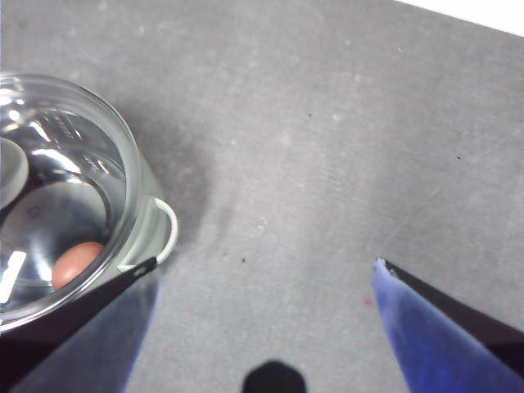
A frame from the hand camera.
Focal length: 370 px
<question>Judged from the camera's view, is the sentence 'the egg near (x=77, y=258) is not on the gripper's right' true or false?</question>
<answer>true</answer>
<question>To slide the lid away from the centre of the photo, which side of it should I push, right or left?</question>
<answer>right</answer>
